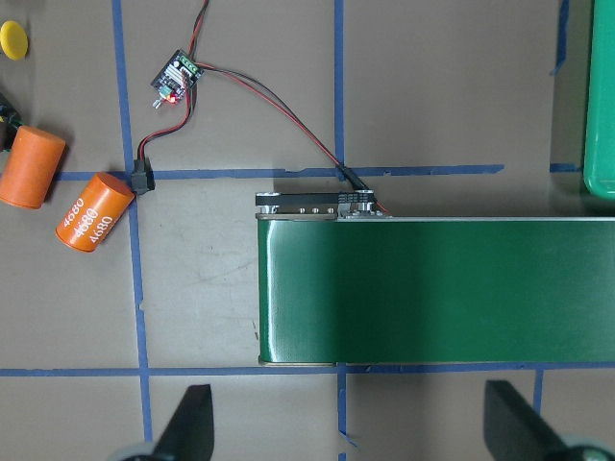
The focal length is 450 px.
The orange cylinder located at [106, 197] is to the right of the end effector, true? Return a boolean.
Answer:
False
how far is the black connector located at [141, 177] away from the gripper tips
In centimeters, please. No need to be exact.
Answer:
41 centimeters
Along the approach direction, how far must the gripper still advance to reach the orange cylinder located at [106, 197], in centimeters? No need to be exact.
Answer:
32 centimeters
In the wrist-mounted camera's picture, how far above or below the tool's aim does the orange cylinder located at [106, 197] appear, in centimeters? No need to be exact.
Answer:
Up 6 centimeters
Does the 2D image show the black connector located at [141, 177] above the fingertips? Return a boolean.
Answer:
True
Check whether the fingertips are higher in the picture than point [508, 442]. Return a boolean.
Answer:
True
